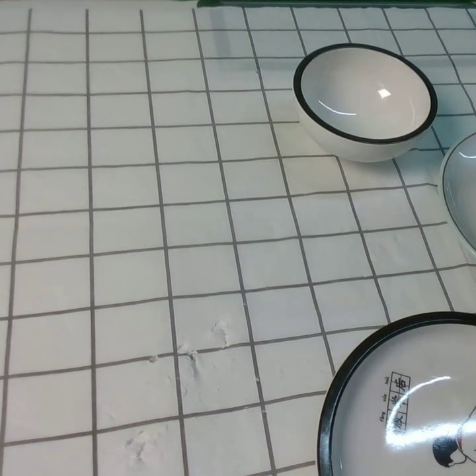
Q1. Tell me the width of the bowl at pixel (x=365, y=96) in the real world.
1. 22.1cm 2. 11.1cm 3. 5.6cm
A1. 2. 11.1cm

